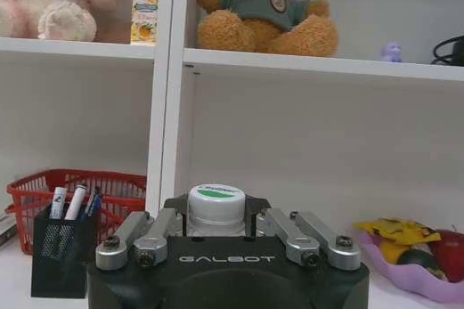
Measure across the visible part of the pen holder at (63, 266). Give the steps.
True size ≈ 10.6 cm
Opposite edges: (62, 297), (65, 220)
Size in the image = √((65 - 62)² + (297 - 220)²) = 77 px
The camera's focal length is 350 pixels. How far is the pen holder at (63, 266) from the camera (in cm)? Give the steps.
Distance = focal length × true size / size in the image = 350 × 10.6 / 77 = 48.2 cm
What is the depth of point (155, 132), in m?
0.471
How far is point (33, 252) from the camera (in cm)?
45.9
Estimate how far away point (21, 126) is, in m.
0.730
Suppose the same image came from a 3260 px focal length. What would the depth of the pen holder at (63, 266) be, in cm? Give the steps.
Distance = focal length × true size / size in the image = 3260 × 10.6 / 77 = 448.8 cm
